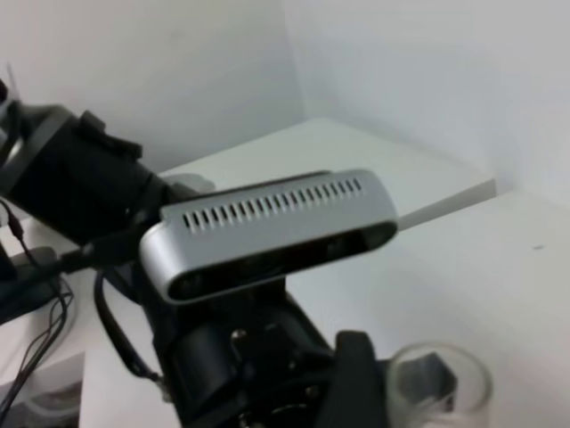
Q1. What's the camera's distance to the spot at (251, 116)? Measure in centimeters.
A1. Looks like 135.4 centimeters.

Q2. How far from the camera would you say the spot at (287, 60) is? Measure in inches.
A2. 51.9 inches.

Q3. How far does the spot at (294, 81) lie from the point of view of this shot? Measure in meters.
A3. Looks like 1.350 meters.

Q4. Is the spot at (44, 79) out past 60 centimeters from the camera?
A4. Yes.

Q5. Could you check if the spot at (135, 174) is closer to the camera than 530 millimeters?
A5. Yes.

